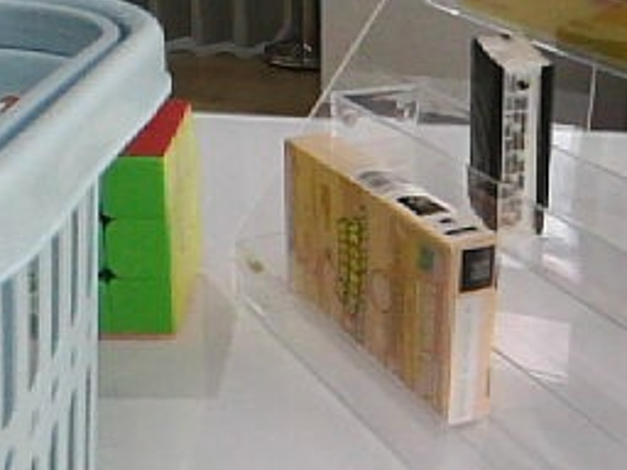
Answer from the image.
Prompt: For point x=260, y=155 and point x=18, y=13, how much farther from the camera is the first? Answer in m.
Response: 0.434

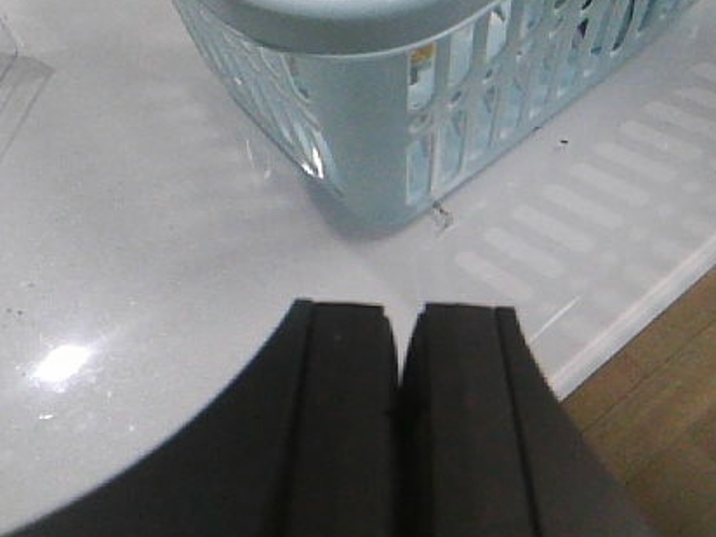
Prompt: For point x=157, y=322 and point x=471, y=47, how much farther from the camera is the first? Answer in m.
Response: 0.080

